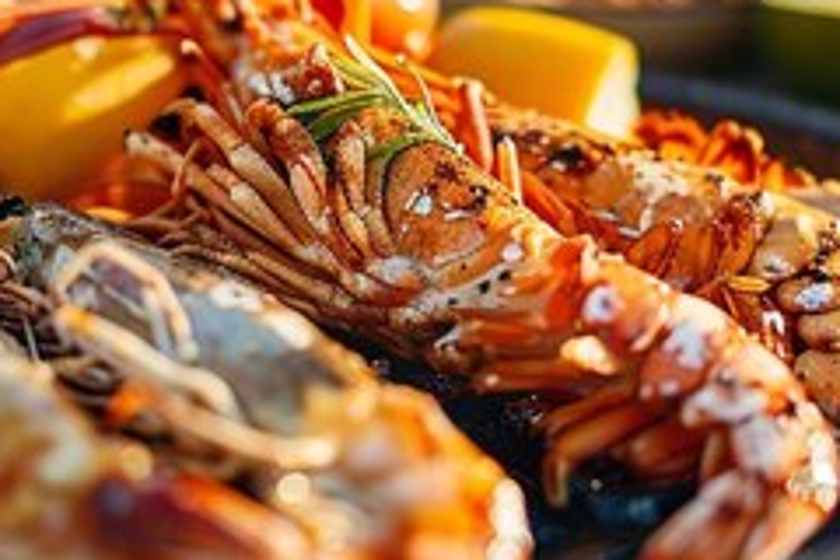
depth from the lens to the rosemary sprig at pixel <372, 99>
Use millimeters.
Roughly 723 mm.
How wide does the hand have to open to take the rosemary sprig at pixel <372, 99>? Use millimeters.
About 21 mm.
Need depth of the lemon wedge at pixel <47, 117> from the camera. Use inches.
Its depth is about 28.7 in.
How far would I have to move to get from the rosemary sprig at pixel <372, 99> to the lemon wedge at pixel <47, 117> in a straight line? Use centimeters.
Around 7.5 cm, point to point.
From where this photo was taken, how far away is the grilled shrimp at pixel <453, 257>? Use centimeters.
Approximately 68.5 cm.
